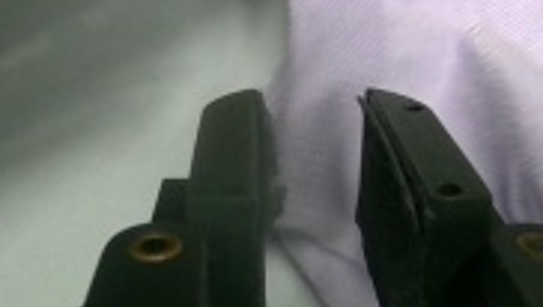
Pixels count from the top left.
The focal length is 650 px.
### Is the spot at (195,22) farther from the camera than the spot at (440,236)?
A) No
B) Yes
B) Yes

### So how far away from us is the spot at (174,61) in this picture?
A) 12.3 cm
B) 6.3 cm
A) 12.3 cm

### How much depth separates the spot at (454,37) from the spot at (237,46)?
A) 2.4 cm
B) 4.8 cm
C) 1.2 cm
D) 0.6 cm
A) 2.4 cm

